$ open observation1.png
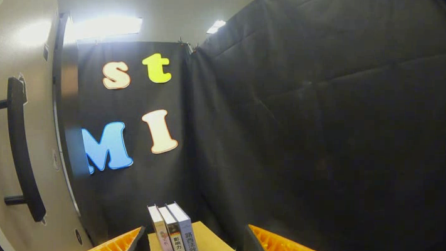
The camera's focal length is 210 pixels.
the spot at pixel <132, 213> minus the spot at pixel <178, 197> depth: -130 millimetres
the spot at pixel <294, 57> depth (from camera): 677 millimetres
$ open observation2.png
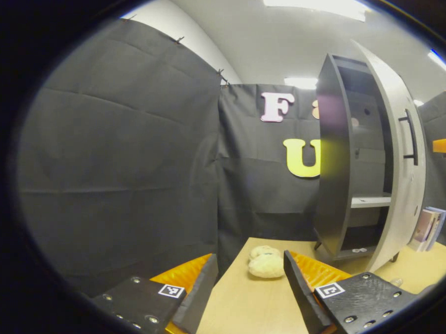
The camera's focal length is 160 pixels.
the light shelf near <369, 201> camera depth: 352 millimetres
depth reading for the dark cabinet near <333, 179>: 495 millimetres
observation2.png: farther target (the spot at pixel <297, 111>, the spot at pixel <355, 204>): the spot at pixel <297, 111>
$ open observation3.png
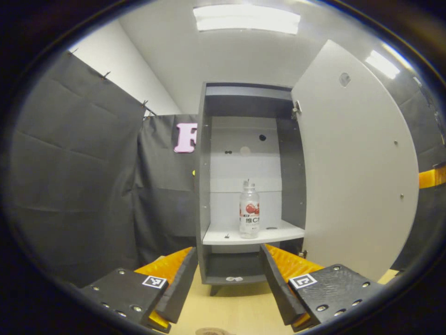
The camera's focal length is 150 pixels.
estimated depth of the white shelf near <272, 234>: 466 millimetres
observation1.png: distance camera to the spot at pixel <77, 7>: 1425 millimetres
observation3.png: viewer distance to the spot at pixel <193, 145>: 1324 millimetres
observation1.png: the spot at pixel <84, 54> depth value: 972 millimetres
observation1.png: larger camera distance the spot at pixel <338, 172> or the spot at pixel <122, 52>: the spot at pixel <122, 52>
